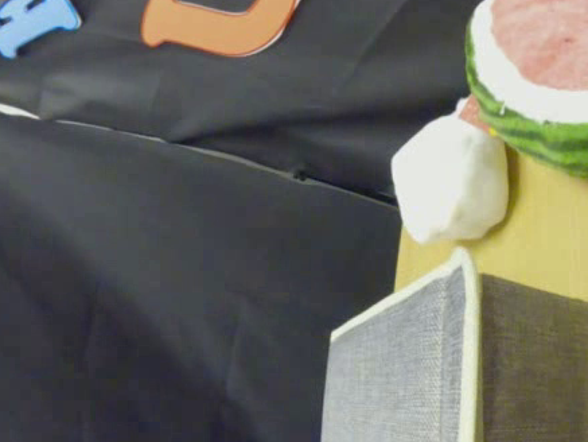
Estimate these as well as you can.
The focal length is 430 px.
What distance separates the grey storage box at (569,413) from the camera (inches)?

roughly 5.8 in

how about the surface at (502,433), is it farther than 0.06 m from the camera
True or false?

true

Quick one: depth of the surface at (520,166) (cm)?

roughly 44.3 cm

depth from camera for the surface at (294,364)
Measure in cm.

roughly 97.8 cm

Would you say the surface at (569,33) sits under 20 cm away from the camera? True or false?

false

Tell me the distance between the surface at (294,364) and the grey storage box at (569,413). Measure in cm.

roughly 88.7 cm

